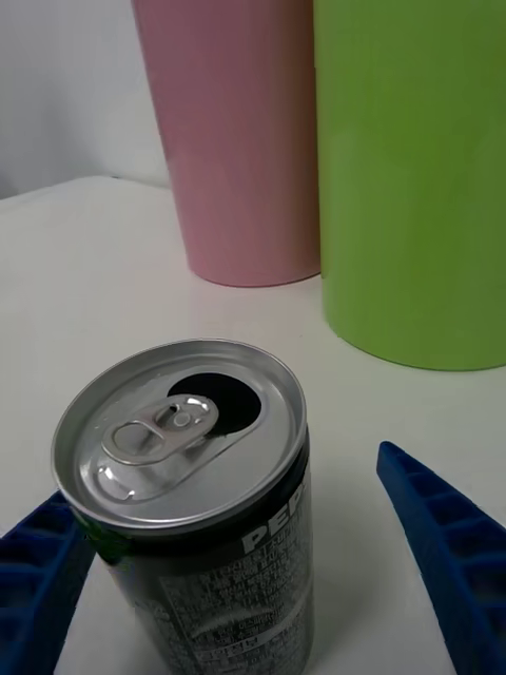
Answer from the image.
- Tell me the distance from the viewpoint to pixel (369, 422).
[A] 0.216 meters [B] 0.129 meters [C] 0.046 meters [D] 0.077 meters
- [A] 0.216 meters
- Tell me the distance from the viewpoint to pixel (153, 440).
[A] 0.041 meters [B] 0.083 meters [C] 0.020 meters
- [B] 0.083 meters
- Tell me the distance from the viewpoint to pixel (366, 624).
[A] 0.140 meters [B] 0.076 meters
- [A] 0.140 meters
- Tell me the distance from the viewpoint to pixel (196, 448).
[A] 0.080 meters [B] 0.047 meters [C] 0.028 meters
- [A] 0.080 meters
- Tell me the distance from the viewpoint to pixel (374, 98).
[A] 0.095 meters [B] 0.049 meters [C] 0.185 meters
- [C] 0.185 meters
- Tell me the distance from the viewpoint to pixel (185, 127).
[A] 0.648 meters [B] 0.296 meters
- [B] 0.296 meters
